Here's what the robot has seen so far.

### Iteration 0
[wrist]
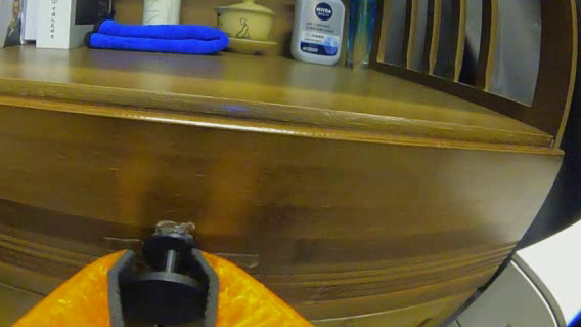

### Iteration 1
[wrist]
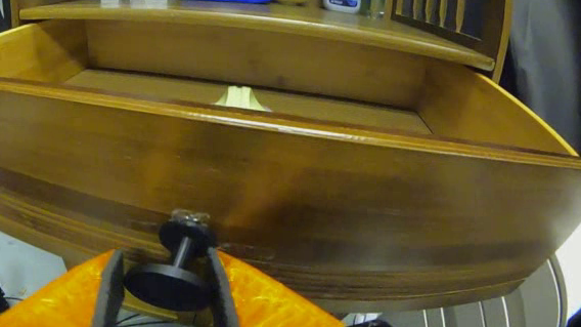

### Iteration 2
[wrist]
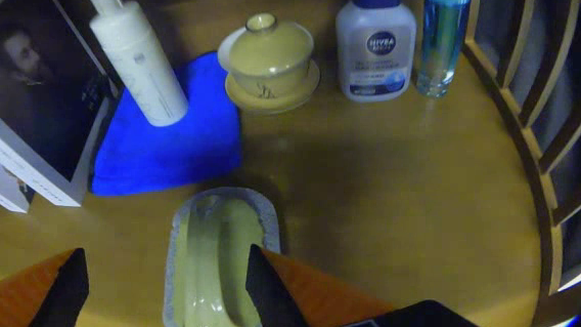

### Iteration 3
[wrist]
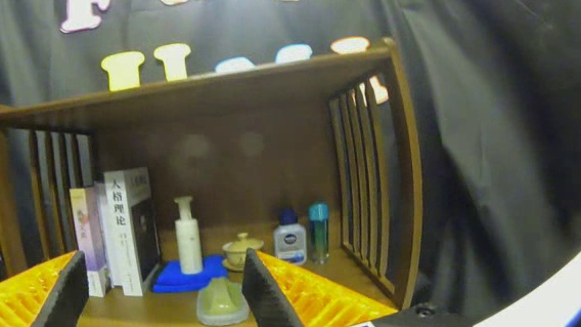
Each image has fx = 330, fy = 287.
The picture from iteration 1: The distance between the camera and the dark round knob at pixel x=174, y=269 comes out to 12.4cm.
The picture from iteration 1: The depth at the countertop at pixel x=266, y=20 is 27.6cm.
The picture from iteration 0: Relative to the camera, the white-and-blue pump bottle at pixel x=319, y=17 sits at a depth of 37.0cm.
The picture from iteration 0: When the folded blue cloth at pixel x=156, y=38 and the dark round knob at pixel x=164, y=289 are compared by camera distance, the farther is the folded blue cloth.
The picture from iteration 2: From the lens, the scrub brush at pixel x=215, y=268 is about 17.1cm away.
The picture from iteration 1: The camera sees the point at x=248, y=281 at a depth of 12.1cm.
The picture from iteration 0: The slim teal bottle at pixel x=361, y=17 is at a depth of 38.6cm.
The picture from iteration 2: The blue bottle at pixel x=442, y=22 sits 21.6cm from the camera.
